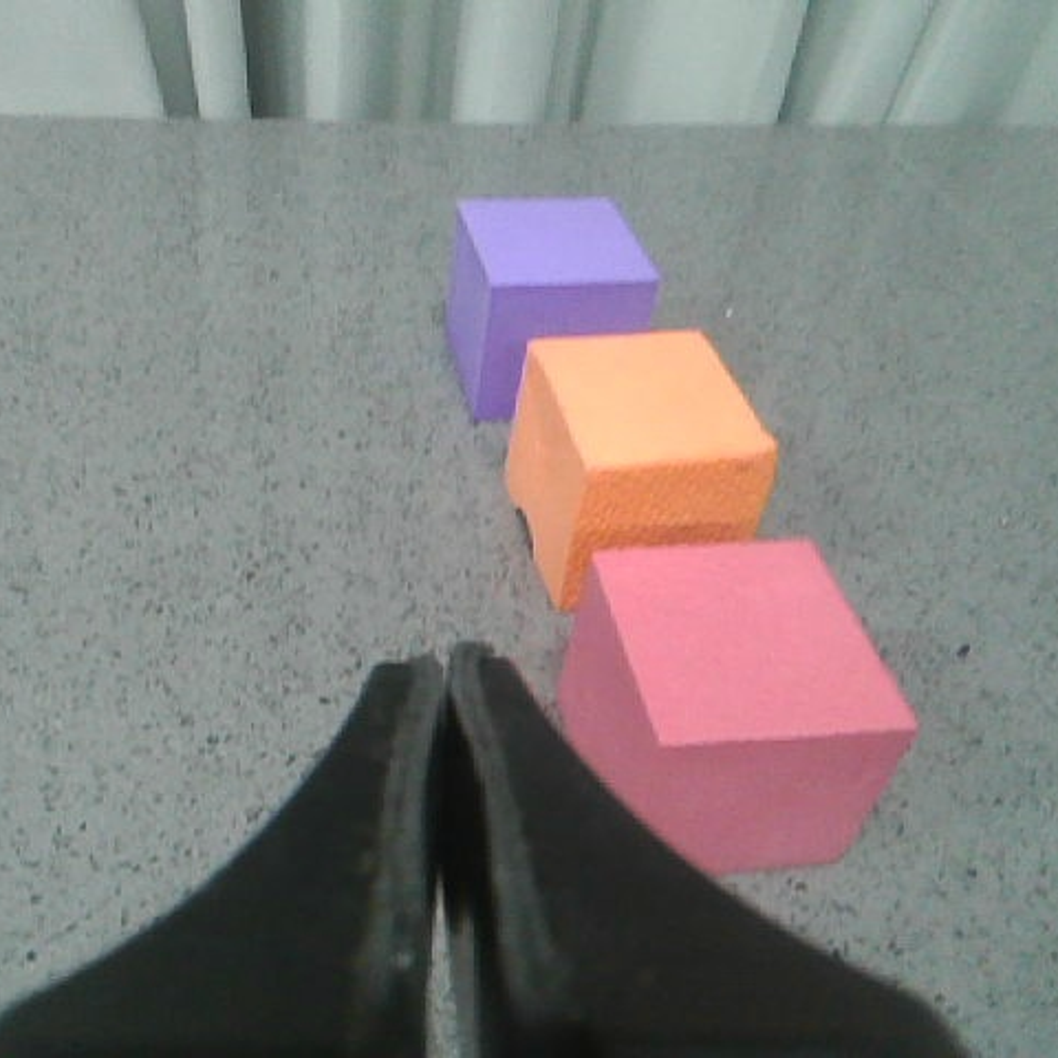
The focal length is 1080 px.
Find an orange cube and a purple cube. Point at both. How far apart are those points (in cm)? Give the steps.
Orange cube: pixel (642, 450), depth ~ 30.0 cm
Purple cube: pixel (543, 265), depth ~ 37.5 cm
Difference in the image plane ~ 6.9 cm
Depth difference = 37.5 - 30.0 = 7.5 cm
Straight-line distance = sqrt(difference in the image plane**2 + depth difference**2) = sqrt(6.9**2 + 7.5**2) = 10.2 cm
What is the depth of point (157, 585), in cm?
32.9
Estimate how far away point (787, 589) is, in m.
0.265
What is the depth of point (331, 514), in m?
0.359
